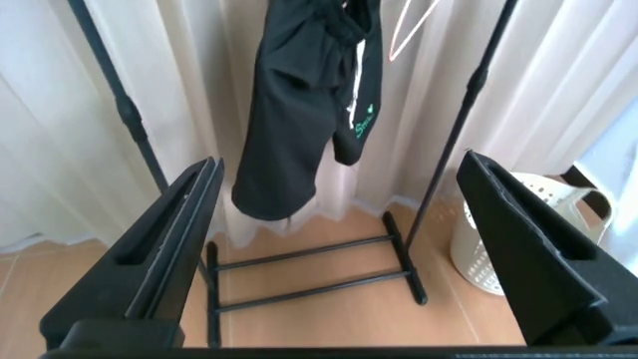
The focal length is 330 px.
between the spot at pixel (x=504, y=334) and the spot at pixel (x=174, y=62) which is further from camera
The spot at pixel (x=504, y=334).

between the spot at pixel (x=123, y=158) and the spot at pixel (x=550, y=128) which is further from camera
The spot at pixel (x=550, y=128).

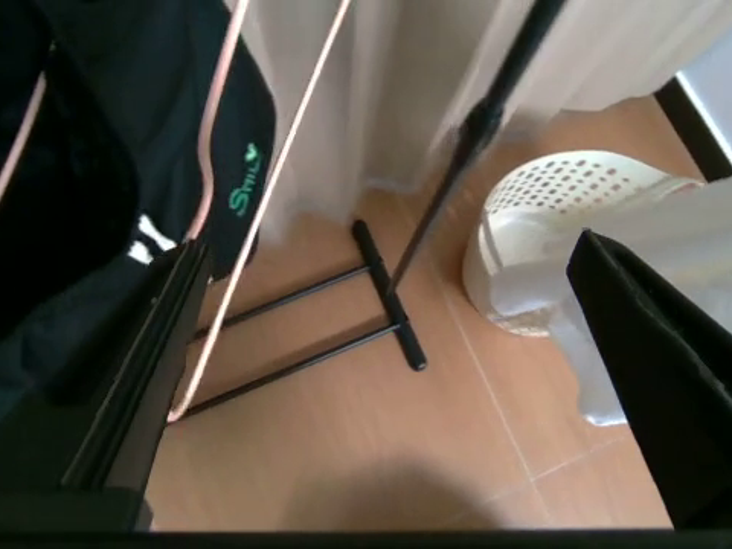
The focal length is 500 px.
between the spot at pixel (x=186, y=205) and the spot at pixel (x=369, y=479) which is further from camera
The spot at pixel (x=369, y=479).

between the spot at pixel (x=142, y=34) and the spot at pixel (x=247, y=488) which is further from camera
The spot at pixel (x=247, y=488).

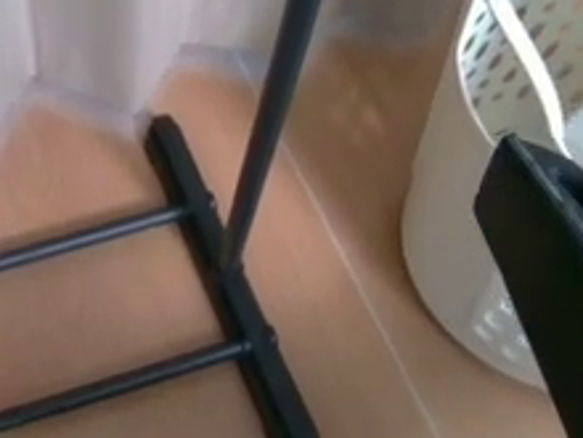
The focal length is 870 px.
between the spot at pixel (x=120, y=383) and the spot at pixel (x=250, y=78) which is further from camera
The spot at pixel (x=250, y=78).

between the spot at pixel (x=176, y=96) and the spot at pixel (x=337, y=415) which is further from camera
The spot at pixel (x=176, y=96).

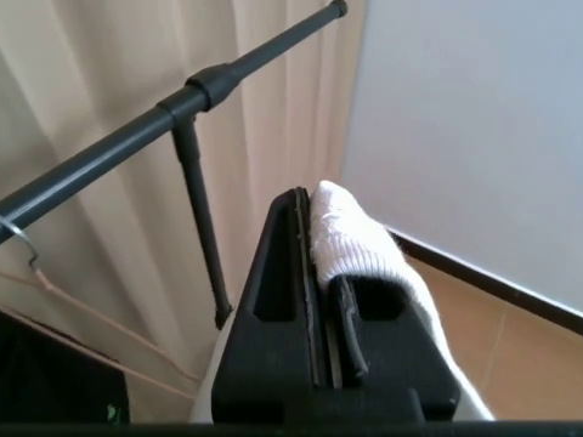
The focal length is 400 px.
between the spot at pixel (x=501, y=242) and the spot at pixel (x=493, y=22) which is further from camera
The spot at pixel (x=501, y=242).

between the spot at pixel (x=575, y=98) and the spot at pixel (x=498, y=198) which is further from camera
The spot at pixel (x=498, y=198).

